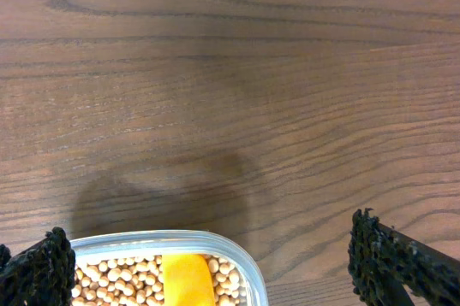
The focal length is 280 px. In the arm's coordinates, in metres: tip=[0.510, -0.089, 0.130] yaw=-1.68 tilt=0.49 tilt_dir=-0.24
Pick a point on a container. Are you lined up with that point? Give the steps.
Container: at (157, 242)
Where the gripper would land: (192, 201)
Error right in the picture ≈ -0.023 m
Error up in the picture ≈ -0.015 m
Picture right, in the arm's axes = (cos(yaw), sin(yaw)) = (cos(-1.68), sin(-1.68)) = (-0.109, -0.994)
Picture up, in the arm's axes = (-sin(yaw), cos(yaw)) = (0.994, -0.109)
Move = error right × picture right + error up × picture up = -0.023 × (-0.109, -0.994) + (-0.015) × (0.994, -0.109) = (-0.012, 0.024) m
Goal = tip + move = (0.510, -0.089) + (-0.012, 0.024) = (0.498, -0.065) m
Length of the move = √((-0.012)² + 0.024²) = 0.027 m
Lined up (within 0.02 m)? 0.027 ≥ 0.02, so no
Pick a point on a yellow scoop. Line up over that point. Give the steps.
Yellow scoop: at (187, 276)
Where the gripper would land: (192, 201)
Error right in the picture ≈ -0.004 m
Error up in the picture ≈ -0.038 m
Picture right, in the arm's axes = (cos(yaw), sin(yaw)) = (cos(-1.68), sin(-1.68)) = (-0.109, -0.994)
Picture up, in the arm's axes = (-sin(yaw), cos(yaw)) = (0.994, -0.109)
Move = error right × picture right + error up × picture up = -0.004 × (-0.109, -0.994) + (-0.038) × (0.994, -0.109) = (-0.037, 0.008) m
Goal = tip + move = (0.510, -0.089) + (-0.037, 0.008) = (0.473, -0.081) m
Length of the move = √((-0.037)² + 0.008²) = 0.038 m
Lined up already (within 0.02 m)? 0.038 ≥ 0.02, so no
